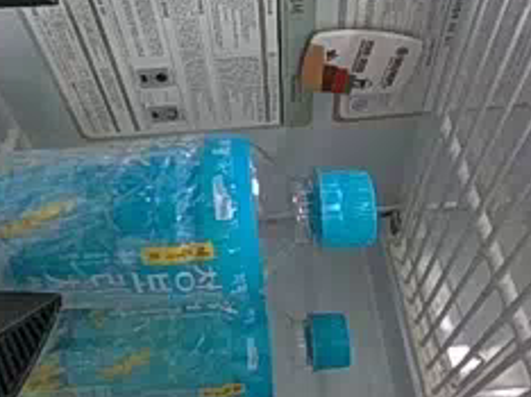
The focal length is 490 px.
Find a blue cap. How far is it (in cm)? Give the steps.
Position in the image: (325, 325)
Endpoints: (325, 315), (331, 369)
Apparent size = sqrt((331 - 325)**2 + (369 - 315)**2) = 54 px
True size ~ 2.9 cm
Distance from the camera = focal length * true size / apparent size = 490 * 2.9 / 54 = 26.3 cm
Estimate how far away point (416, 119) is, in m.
0.35
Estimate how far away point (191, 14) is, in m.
0.28
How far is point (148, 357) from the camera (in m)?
0.26
